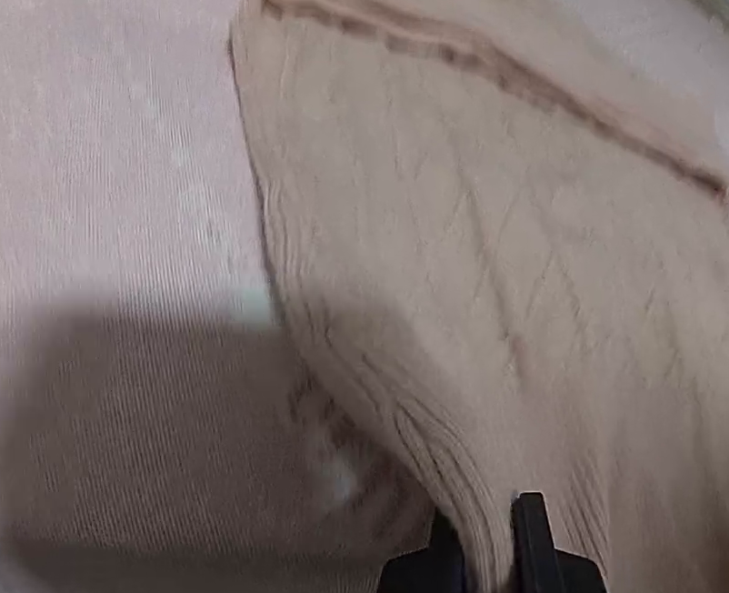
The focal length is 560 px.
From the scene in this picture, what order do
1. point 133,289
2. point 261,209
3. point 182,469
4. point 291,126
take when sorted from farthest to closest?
point 291,126, point 261,209, point 133,289, point 182,469

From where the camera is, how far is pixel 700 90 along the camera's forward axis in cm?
59.0

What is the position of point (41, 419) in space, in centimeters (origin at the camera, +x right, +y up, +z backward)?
(-8.7, -2.8, -12.7)

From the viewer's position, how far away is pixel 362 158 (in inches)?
8.56

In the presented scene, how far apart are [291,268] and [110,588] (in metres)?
0.107

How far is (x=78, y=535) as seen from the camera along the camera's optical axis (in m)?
0.116

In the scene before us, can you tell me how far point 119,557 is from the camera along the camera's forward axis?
4.64 inches

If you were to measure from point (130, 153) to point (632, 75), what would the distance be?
0.363 meters

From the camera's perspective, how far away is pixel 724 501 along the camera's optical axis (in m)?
0.175

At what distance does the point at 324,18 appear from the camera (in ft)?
0.871

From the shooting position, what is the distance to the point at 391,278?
18.2 centimetres

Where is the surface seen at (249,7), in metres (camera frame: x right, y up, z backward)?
(-0.064, 0.144, -0.251)

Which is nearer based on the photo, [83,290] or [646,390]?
[83,290]

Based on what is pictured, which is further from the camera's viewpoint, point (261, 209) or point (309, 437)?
point (261, 209)

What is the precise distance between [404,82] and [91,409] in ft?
0.665

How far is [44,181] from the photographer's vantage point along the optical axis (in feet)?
0.539

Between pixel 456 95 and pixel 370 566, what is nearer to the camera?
pixel 370 566

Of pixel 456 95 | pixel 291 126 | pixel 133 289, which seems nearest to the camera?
pixel 133 289

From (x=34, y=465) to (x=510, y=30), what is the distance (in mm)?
334

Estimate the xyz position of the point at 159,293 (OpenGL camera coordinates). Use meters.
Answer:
(-0.062, 0.002, -0.161)

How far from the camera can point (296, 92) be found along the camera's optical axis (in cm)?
22.9

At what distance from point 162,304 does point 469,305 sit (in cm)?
10.0

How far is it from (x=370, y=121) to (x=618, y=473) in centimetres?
17.2
